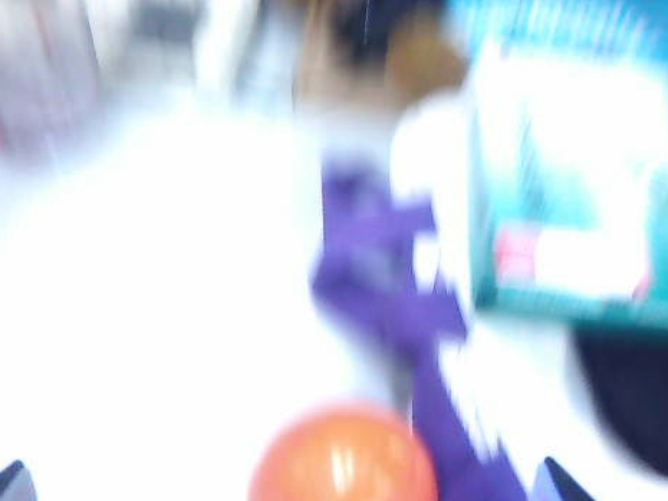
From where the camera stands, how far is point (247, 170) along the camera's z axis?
44.2 cm

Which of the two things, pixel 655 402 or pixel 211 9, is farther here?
pixel 211 9

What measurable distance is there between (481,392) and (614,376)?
0.235 feet

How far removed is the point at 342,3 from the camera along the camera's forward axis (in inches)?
19.03

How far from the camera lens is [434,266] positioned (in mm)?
330

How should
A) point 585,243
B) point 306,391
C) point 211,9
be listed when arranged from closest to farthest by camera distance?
point 585,243 → point 306,391 → point 211,9

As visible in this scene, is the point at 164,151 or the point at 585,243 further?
the point at 164,151

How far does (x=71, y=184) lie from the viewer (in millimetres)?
419

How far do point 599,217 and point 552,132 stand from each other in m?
0.054

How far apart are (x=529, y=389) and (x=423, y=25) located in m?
0.238

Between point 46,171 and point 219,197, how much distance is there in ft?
0.365

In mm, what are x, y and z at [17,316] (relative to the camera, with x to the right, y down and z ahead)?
(-169, 35, 357)

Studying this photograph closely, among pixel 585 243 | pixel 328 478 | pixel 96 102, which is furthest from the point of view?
pixel 96 102

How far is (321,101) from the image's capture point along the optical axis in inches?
18.56

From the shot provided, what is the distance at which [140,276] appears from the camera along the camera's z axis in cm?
38.0

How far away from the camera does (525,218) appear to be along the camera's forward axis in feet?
1.005

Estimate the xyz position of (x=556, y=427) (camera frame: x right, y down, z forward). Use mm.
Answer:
(102, 81, 305)

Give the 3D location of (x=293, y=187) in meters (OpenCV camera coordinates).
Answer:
(-0.027, -0.042, 0.437)

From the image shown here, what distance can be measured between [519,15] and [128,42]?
0.281m

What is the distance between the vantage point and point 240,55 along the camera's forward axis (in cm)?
48.2

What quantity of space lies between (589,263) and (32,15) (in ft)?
1.185

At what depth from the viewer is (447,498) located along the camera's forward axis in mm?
279
